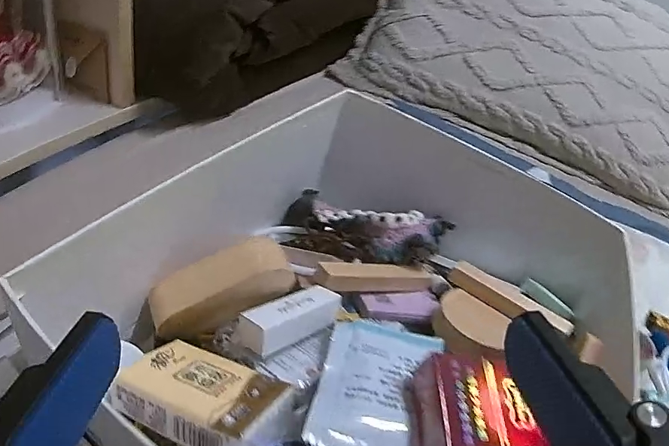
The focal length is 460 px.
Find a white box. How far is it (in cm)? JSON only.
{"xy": [269, 328], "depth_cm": 22.7}
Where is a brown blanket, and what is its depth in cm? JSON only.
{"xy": [239, 16], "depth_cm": 47.9}
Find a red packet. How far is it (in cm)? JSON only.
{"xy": [469, 406], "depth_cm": 18.5}
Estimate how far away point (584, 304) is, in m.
0.306
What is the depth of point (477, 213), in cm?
35.4
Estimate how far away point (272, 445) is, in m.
0.186
